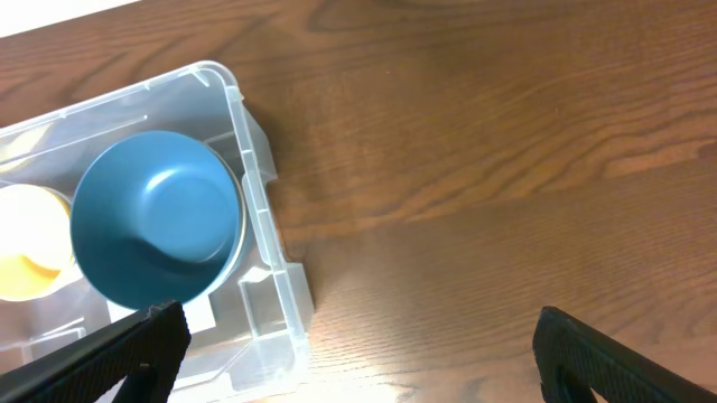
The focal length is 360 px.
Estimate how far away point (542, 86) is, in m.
0.41
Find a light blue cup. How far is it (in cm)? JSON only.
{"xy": [158, 219], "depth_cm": 39.3}
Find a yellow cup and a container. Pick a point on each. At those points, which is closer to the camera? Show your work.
Yellow cup: at (38, 268), depth ≈ 40.1 cm
Container: at (244, 364), depth ≈ 35.1 cm
Depths: 35.1 < 40.1
Answer: container
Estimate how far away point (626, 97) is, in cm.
39.9
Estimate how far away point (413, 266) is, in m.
0.41
